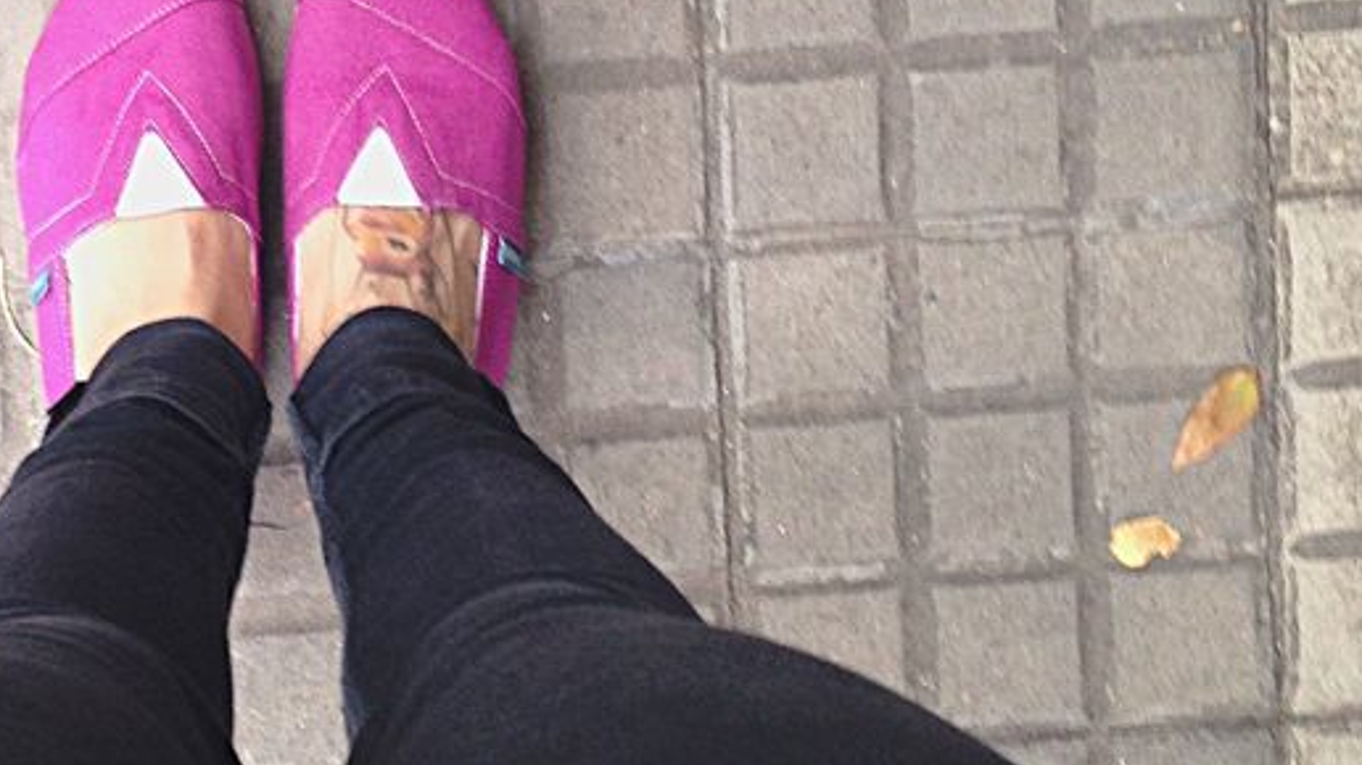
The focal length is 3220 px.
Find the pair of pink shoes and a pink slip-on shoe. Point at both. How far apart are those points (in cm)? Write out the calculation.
Pair of pink shoes: pixel (199, 106), depth: about 132.3 cm
Pink slip-on shoe: pixel (407, 98), depth: about 131.5 cm
Offset in the image plane: about 8.6 cm
Depth offset = 132.3 - 131.5 = 0.8 cm
Straight-line distance = sqrt(offset in the image plane^2 + depth offset^2) = sqrt(8.6^2 + 0.8^2) = 8.6 cm
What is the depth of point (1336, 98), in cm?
133.7
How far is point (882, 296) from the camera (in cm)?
135.1
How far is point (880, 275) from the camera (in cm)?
134.9
